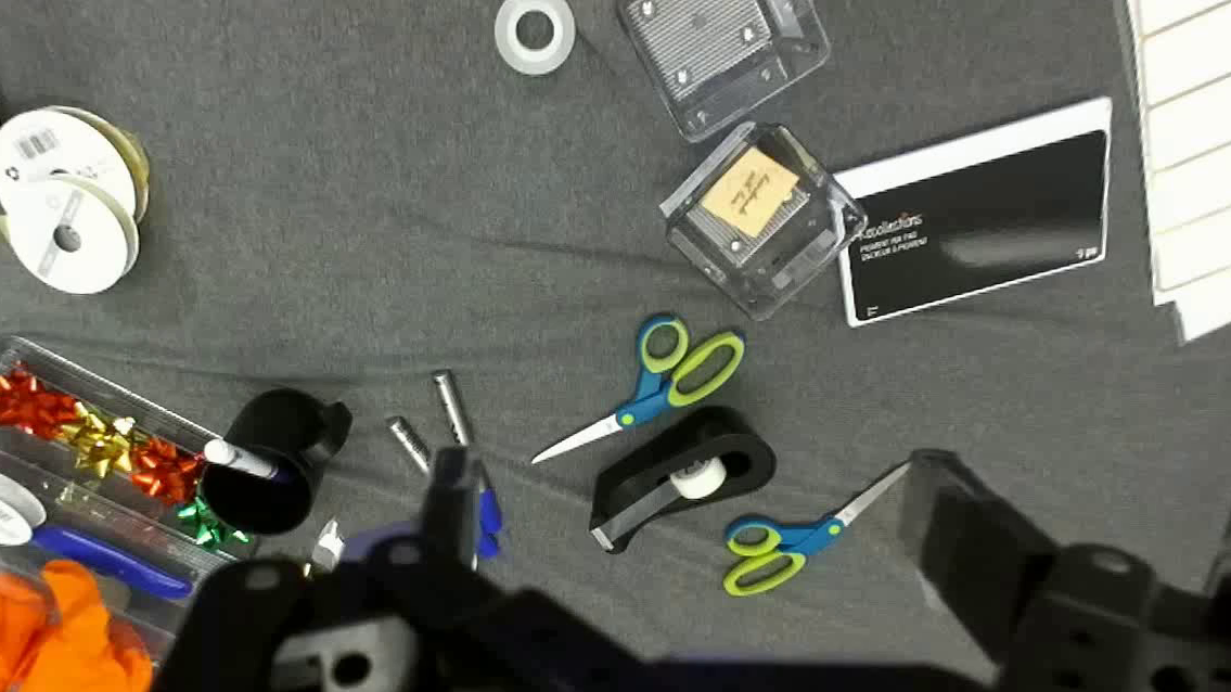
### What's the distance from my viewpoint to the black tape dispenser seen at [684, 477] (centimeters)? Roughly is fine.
66 centimeters

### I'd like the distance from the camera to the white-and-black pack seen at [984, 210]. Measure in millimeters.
604 millimeters

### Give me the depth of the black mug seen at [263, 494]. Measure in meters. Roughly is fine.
0.63 meters

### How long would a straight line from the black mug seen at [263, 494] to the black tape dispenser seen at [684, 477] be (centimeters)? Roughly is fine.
34 centimeters

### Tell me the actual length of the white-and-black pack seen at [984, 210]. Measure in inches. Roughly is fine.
8 inches

